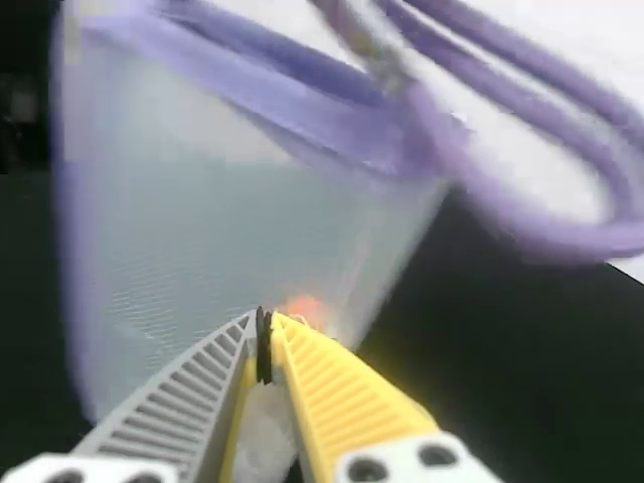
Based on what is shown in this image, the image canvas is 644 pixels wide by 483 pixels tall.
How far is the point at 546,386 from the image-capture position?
1.188ft

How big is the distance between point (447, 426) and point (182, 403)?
10.34 inches

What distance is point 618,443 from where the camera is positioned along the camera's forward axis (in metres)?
0.330

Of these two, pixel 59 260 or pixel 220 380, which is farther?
pixel 59 260

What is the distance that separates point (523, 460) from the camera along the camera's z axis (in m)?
0.298

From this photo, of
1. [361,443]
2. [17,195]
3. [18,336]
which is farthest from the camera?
[17,195]

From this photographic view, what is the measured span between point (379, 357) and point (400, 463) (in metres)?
0.279

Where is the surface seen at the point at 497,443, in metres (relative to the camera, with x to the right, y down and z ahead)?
(0.124, 0.137, 0.305)

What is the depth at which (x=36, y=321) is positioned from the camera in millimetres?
293

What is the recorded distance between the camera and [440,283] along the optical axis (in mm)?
448

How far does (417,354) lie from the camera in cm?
35.7

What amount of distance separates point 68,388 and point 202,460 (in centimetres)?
22.3

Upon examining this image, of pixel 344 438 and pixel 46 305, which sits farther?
pixel 46 305

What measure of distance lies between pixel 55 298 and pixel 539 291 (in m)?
0.444

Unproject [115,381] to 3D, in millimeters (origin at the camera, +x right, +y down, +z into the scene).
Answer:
(-115, 86, 274)

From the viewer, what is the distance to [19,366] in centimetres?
26.4

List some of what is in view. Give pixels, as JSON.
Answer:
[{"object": "translucent pouch", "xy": [222, 231]}]

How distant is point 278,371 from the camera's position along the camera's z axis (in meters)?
0.127
